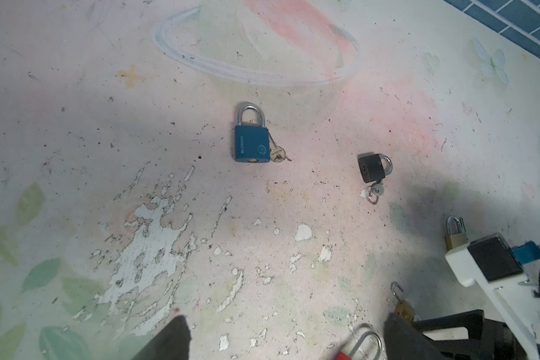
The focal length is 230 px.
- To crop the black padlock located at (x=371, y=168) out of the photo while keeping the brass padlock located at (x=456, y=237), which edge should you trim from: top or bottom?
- Top.
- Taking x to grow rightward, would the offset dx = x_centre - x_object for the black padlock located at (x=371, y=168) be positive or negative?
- Negative.
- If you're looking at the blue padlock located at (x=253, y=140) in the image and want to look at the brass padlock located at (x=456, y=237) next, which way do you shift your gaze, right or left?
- Right.
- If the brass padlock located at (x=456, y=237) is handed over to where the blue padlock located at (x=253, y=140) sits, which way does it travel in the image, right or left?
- Left.
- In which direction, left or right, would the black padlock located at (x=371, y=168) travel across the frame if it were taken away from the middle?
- Right.
